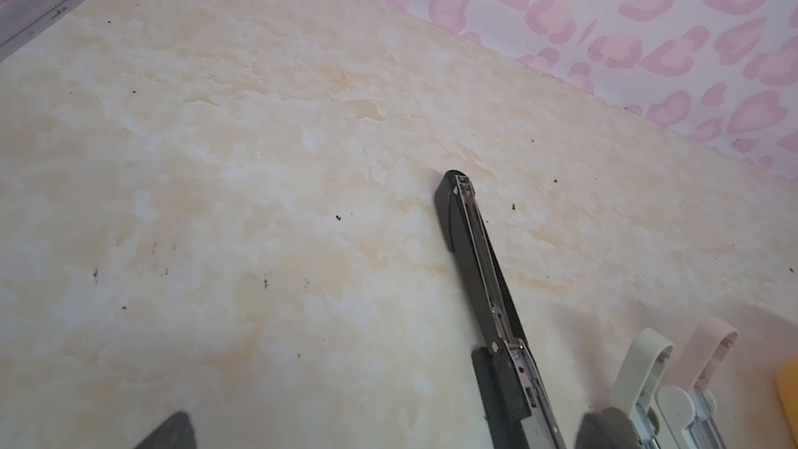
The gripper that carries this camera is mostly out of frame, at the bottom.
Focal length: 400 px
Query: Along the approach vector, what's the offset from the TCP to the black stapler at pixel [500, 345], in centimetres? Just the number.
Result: 13.5
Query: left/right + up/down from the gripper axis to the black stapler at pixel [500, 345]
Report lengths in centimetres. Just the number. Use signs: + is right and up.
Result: 8.1, -10.7
